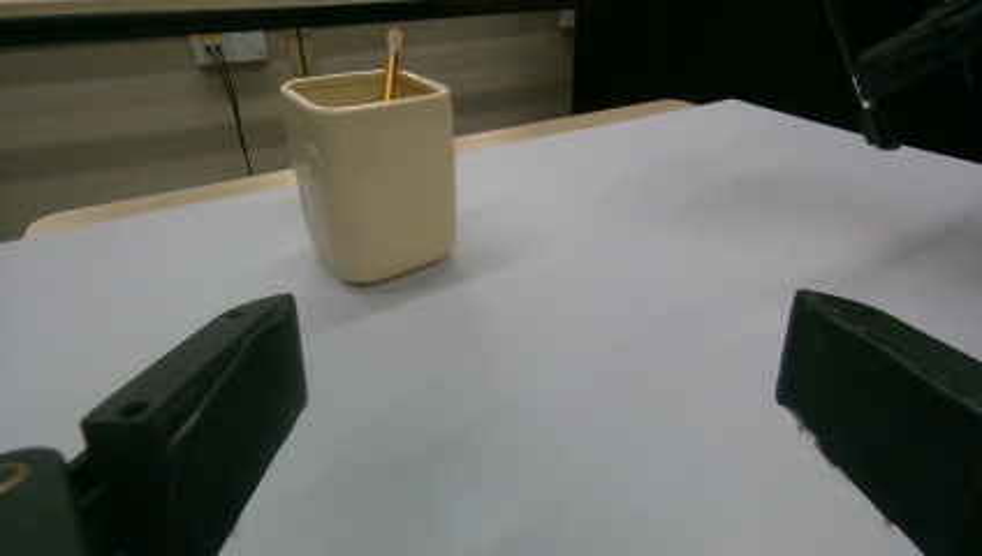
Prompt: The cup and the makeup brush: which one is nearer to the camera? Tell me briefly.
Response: the cup

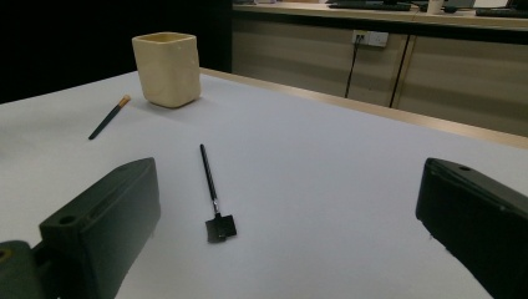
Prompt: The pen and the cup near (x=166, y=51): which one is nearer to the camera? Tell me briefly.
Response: the cup

